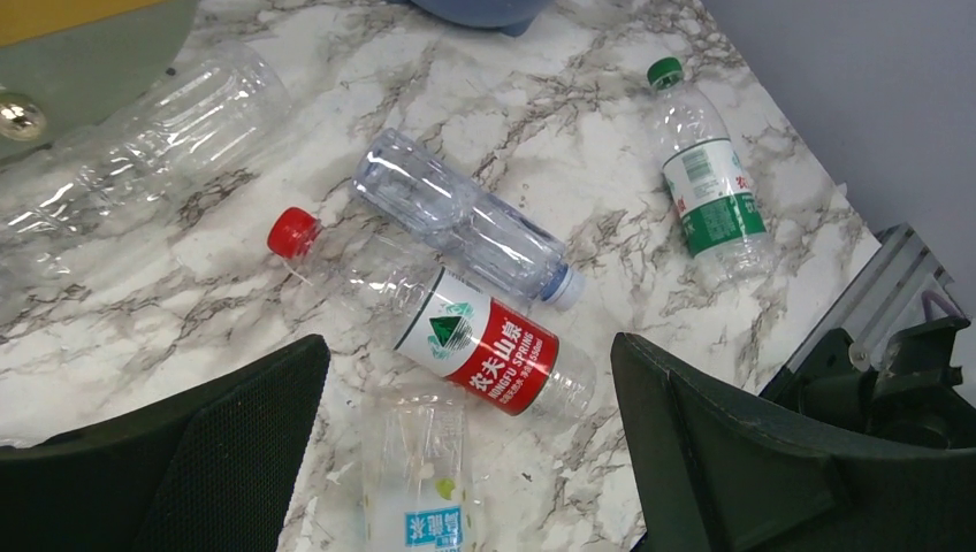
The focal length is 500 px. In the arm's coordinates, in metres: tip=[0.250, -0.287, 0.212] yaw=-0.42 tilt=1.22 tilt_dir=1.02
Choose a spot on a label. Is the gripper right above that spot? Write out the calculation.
Label: at (706, 178)
Going straight down, the gripper lands at: (382, 398)
Offset right in the image ≈ 0.264 m
Offset up in the image ≈ 0.194 m
Image right, in the arm's axes = (cos(yaw), sin(yaw)) = (cos(-0.42), sin(-0.42)) = (0.913, -0.408)
Image up, in the arm's axes = (-sin(yaw), cos(yaw)) = (0.408, 0.913)
Move = offset right × image right + offset up × image up = 0.264 × (0.913, -0.408) + 0.194 × (0.408, 0.913) = (0.320, 0.069) m
Goal = tip + move = (0.250, -0.287) + (0.320, 0.069) = (0.570, -0.218) m
Length of the move = √(0.320² + 0.069²) = 0.327 m
Lined up (within 0.02 m)? 0.327 ≥ 0.02, so no
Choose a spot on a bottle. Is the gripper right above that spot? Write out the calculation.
Bottle: at (452, 215)
Going straight down, the gripper lands at: (382, 398)
Offset right in the image ≈ 0.039 m
Offset up in the image ≈ 0.125 m
Image right, in the arm's axes = (cos(yaw), sin(yaw)) = (cos(-0.42), sin(-0.42)) = (0.913, -0.408)
Image up, in the arm's axes = (-sin(yaw), cos(yaw)) = (0.408, 0.913)
Move = offset right × image right + offset up × image up = 0.039 × (0.913, -0.408) + 0.125 × (0.408, 0.913) = (0.087, 0.098) m
Goal = tip + move = (0.250, -0.287) + (0.087, 0.098) = (0.337, -0.189) m
Length of the move = √(0.087² + 0.098²) = 0.131 m
Lined up (within 0.02 m)? 0.131 ≥ 0.02, so no
